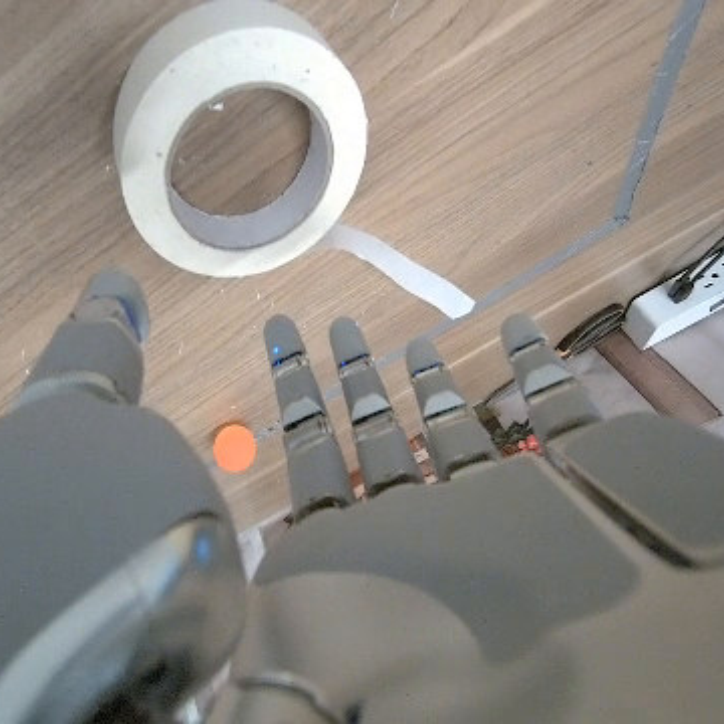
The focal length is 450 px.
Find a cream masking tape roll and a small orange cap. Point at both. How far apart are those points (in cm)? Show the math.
Cream masking tape roll: pixel (236, 43), depth ≈ 16.6 cm
Small orange cap: pixel (236, 441), depth ≈ 43.5 cm
Offset across the image ≈ 17.4 cm
Depth offset = 43.5 - 16.6 = 26.9 cm
Straight-line distance = √(offset across the image² + depth offset²) = √(17.4² + 26.9²) = 32.0 cm
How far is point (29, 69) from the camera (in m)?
0.171
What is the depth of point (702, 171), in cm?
39.7
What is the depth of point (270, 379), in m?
0.402
